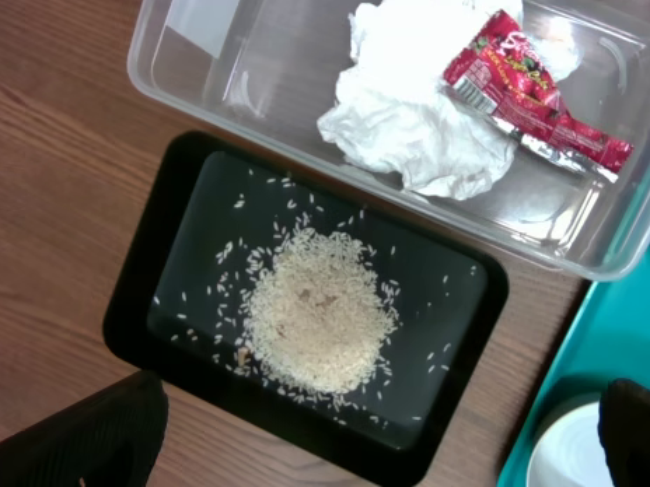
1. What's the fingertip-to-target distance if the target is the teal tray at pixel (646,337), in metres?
about 0.314 metres
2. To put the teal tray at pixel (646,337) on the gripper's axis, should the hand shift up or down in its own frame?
down
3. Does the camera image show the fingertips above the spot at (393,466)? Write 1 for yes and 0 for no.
1
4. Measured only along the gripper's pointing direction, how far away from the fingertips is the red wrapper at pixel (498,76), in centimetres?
about 25.9 centimetres
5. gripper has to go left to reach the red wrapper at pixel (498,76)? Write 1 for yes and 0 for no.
0
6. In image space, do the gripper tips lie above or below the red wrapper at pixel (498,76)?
below
